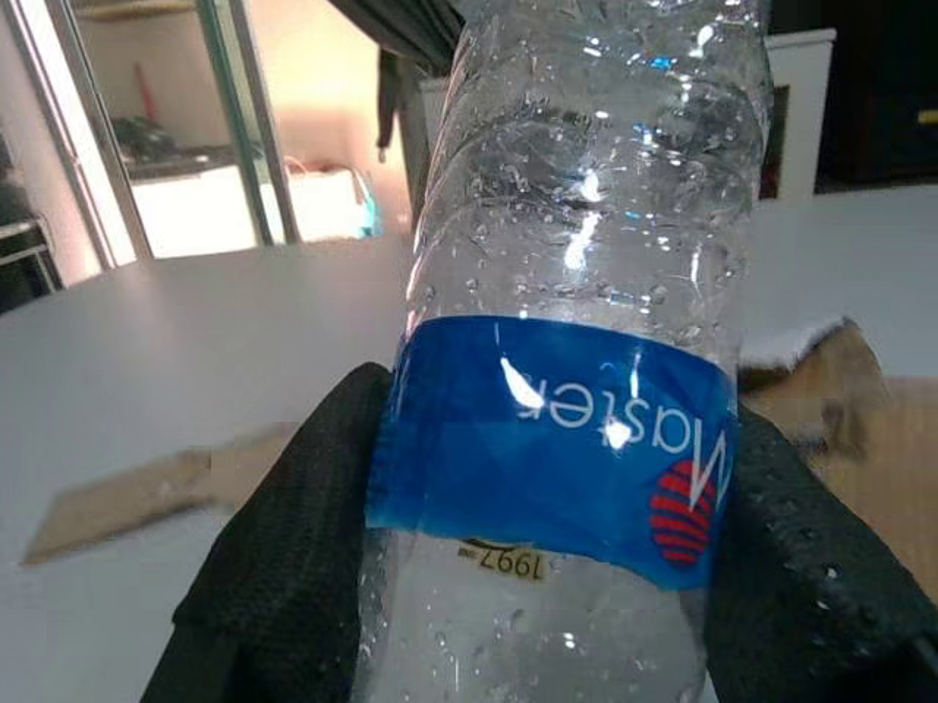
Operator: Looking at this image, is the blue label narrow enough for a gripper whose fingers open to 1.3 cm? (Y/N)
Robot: N.
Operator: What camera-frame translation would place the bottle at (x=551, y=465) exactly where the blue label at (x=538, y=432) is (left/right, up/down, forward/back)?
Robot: Left 0.1 cm, up 0.3 cm and forward 0.1 cm.
